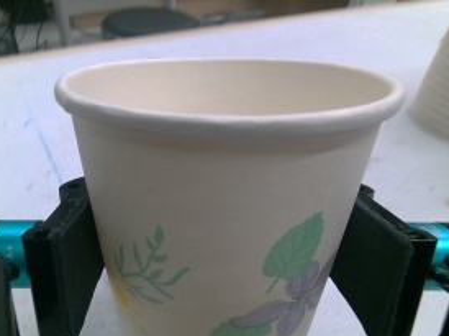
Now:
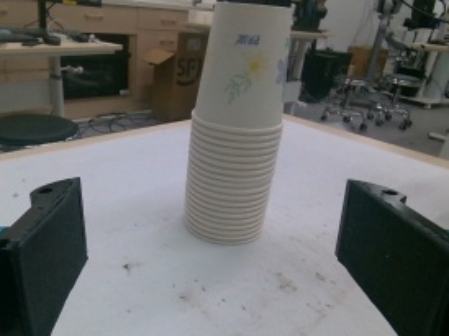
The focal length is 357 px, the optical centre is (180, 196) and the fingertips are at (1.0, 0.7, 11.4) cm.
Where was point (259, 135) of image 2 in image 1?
out of view
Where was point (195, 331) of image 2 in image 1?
out of view
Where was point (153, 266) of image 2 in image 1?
[394, 163]
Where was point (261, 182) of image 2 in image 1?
out of view
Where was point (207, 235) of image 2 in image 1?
out of view
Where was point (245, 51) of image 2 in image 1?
out of view
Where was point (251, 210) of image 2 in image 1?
out of view
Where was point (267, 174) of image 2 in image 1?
out of view
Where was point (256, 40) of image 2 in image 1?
out of view
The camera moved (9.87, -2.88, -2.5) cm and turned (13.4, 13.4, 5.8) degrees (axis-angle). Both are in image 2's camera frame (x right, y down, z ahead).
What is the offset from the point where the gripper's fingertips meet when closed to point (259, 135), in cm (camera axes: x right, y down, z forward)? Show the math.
Same point in image 1: out of view, so can't triangulate
Depth by eye ≈ 25.6 cm
Right of the camera = (x - centre x) × depth / focal length = (259 - 180) × 25.6 / 357 = 5.7 cm
Down from the camera = (y - centre y) × depth / focal length = (135 - 196) × 25.6 / 357 = -4.4 cm
From the fingertips = (right, down, depth) - fingertips = (5.7, -4.4, 25.6) - (1.0, 0.7, 11.4) = (4.7, -5.1, 14.2) cm
Would the fingertips close on that exact spot? no
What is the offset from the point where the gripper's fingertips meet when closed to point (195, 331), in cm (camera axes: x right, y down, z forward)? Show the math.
Same point in image 1: out of view, so can't triangulate
Depth by eye ≈ 21.6 cm
Right of the camera = (x - centre x) × depth / focal length = (195 - 180) × 21.6 / 357 = 0.9 cm
Down from the camera = (y - centre y) × depth / focal length = (331 - 196) × 21.6 / 357 = 8.2 cm
From the fingertips = (right, down, depth) - fingertips = (0.9, 8.2, 21.6) - (1.0, 0.7, 11.4) = (-0.1, 7.5, 10.2) cm
Would the fingertips close on that exact spot? no
